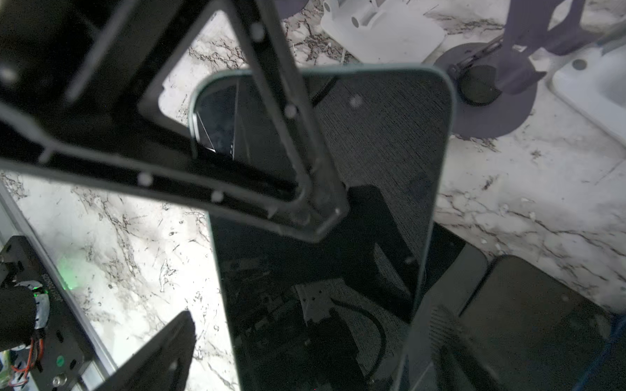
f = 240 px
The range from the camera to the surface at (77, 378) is 24 centimeters.
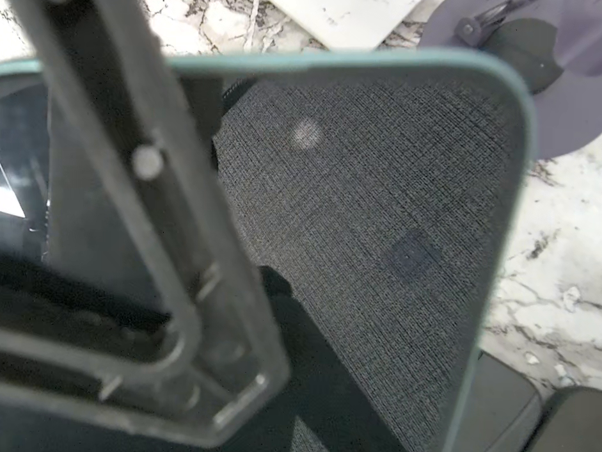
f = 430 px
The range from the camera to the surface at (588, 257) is 22 centimeters.
